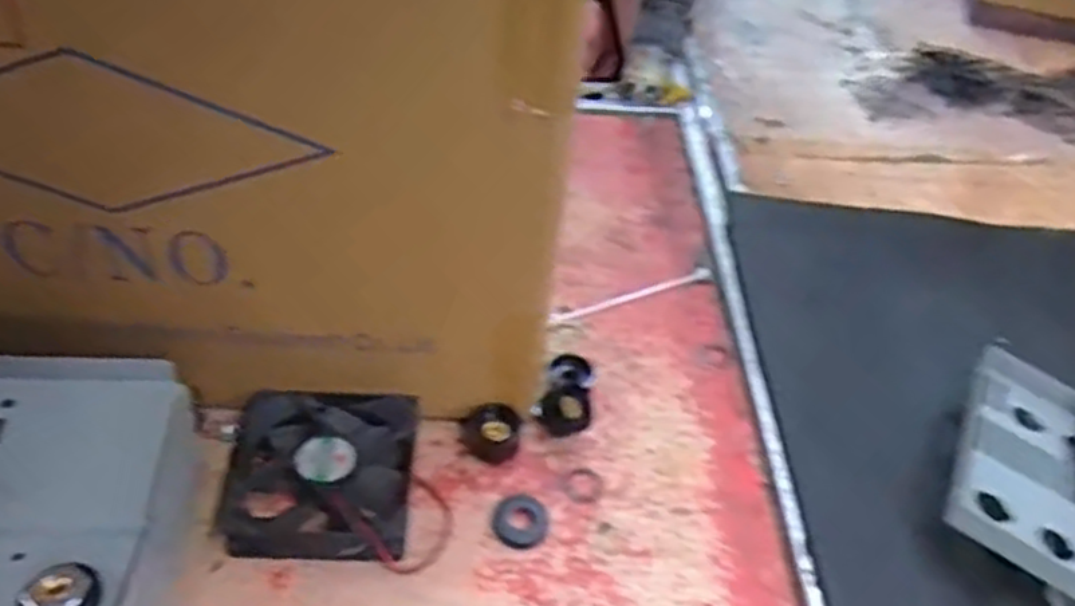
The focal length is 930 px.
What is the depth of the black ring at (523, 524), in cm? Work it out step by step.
Edges: (490, 521), (549, 521)
Real size ≈ 3.2 cm
Apparent size = 549 - 490 = 59 px
Distance from the camera = focal length · real size / apparent size = 930 · 3.2 / 59 = 50.4 cm
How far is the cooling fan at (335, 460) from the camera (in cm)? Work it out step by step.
Edges: (225, 477), (412, 477)
Real size ≈ 10.1 cm
Apparent size = 412 - 225 = 187 px
Distance from the camera = focal length · real size / apparent size = 930 · 10.1 / 187 = 50.2 cm
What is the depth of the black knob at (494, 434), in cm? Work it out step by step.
Edges: (459, 423), (522, 423)
Real size ≈ 3.6 cm
Apparent size = 522 - 459 = 63 px
Distance from the camera = focal length · real size / apparent size = 930 · 3.6 / 63 = 53.1 cm
